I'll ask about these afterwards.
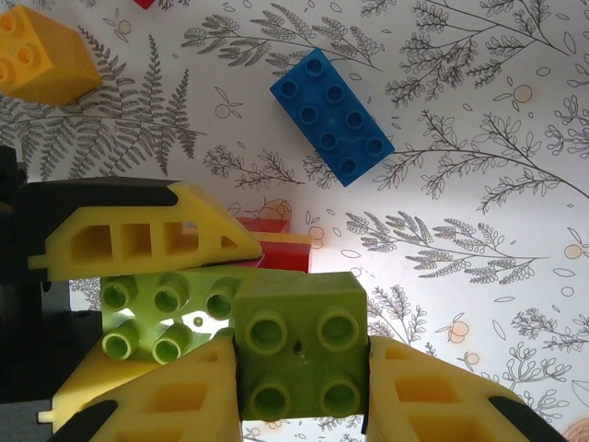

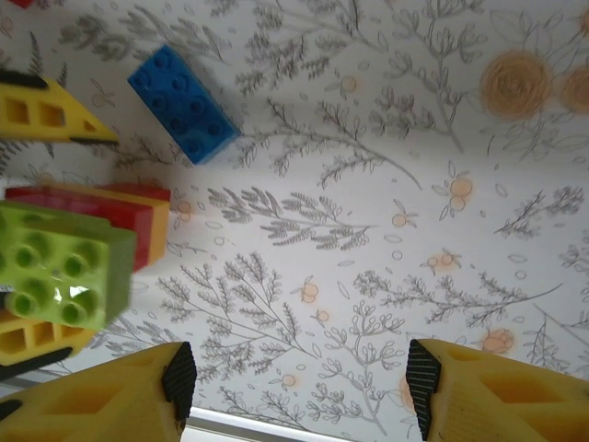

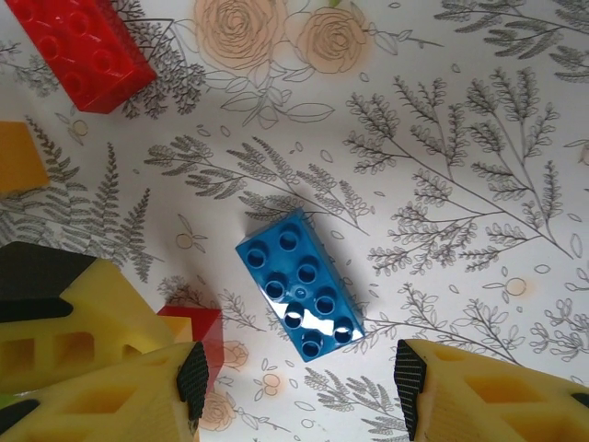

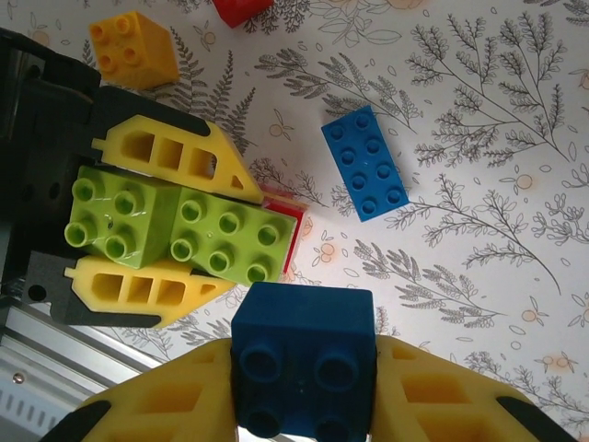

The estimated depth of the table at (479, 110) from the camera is 21.8 cm.
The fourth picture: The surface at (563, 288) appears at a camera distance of 23.0 cm.
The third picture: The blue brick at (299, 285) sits 15.7 cm from the camera.
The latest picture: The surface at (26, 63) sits 11.9 cm from the camera.
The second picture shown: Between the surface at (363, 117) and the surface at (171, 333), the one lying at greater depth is the surface at (171, 333).
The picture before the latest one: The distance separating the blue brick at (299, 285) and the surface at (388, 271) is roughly 4.5 cm.
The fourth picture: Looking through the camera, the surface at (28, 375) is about 31.3 cm away.
